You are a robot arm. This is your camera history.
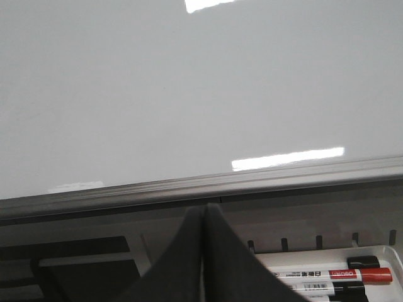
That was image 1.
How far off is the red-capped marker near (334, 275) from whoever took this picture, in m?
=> The distance between the lens and the red-capped marker near (334, 275) is 0.349 m.
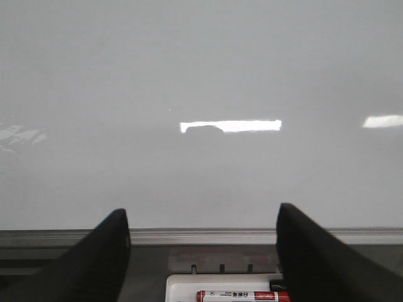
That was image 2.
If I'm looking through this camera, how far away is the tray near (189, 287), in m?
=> The scene depth at the tray near (189, 287) is 0.437 m.
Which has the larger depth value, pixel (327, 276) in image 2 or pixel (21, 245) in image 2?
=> Of the two, pixel (327, 276) in image 2 and pixel (21, 245) in image 2, the farther is pixel (21, 245) in image 2.
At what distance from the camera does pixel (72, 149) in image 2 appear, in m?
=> The range from the camera to pixel (72, 149) in image 2 is 0.331 m.
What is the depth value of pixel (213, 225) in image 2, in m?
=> Pixel (213, 225) in image 2 lies at roughly 0.336 m from the camera.
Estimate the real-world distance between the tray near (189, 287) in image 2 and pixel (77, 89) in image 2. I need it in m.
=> The 3D distance between the tray near (189, 287) in image 2 and pixel (77, 89) in image 2 comes to 0.303 m.
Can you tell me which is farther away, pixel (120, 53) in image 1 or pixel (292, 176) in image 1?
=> Looking at pixel (120, 53) in image 1 and pixel (292, 176) in image 1, the one further back is pixel (120, 53) in image 1.
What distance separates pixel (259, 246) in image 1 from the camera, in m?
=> Seen from the camera, pixel (259, 246) in image 1 lies at a depth of 0.380 m.
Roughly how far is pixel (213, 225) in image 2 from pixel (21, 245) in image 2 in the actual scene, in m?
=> A string stretched from pixel (213, 225) in image 2 to pixel (21, 245) in image 2 would measure 0.206 m.
